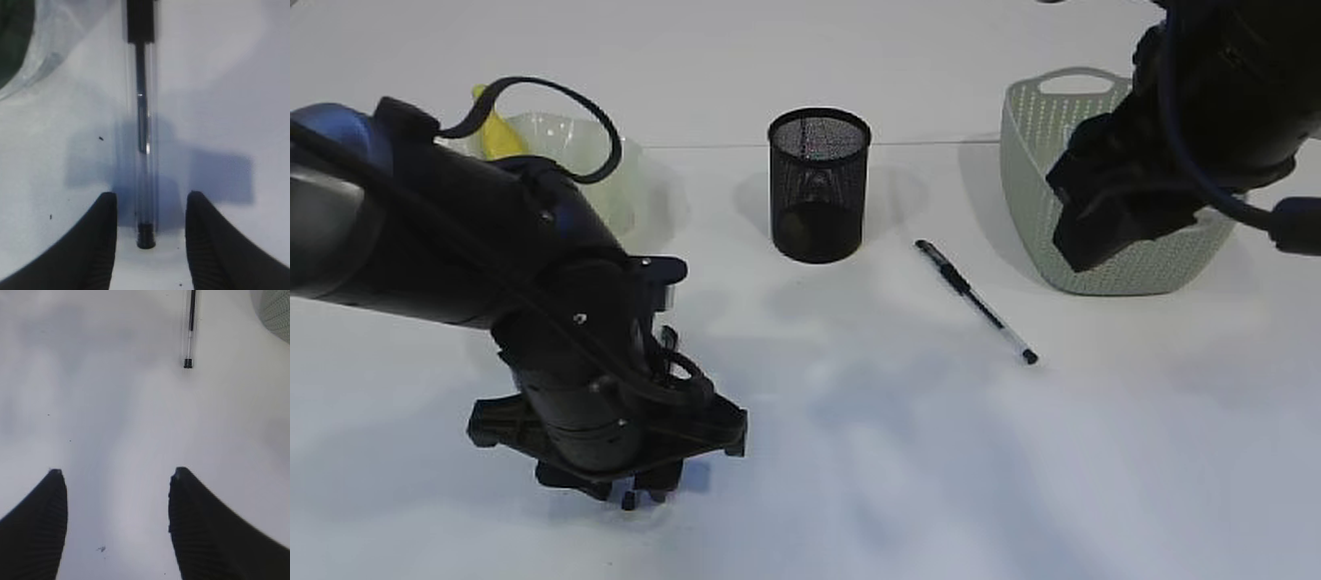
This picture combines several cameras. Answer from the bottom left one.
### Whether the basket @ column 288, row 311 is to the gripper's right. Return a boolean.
true

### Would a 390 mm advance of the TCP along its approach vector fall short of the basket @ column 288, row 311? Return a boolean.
false

